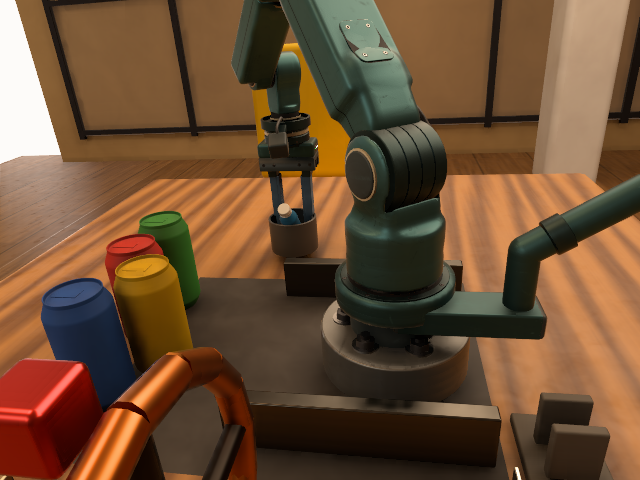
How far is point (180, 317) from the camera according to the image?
0.470 metres

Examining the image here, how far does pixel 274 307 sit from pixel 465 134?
3.627 m

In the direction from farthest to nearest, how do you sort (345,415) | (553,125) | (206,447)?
(553,125) → (206,447) → (345,415)

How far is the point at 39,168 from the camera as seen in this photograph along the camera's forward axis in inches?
172.64

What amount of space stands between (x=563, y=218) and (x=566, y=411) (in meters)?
0.147

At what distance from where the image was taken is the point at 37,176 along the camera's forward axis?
4.127 m

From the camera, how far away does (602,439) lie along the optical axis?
12.67 inches

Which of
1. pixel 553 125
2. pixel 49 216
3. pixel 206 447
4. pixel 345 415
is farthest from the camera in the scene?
pixel 49 216

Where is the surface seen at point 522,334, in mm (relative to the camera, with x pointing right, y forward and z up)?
(172, 400, -80)

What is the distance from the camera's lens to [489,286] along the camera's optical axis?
0.607 meters

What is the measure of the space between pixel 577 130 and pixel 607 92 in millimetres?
248

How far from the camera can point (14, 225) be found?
304.5cm

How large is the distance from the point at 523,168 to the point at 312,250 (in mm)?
3188

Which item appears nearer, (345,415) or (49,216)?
(345,415)

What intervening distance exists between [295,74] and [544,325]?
0.428 m

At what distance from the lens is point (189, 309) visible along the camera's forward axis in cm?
60.2

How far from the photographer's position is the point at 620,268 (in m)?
0.627

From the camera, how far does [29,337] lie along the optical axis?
1.861 feet

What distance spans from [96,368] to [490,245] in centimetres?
55.4

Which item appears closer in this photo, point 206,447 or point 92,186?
point 206,447

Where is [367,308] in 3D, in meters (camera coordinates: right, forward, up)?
(0.041, 0.409, -0.060)

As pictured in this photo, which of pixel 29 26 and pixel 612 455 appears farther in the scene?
pixel 29 26

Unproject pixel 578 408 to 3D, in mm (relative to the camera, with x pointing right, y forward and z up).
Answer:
(193, 351, -126)
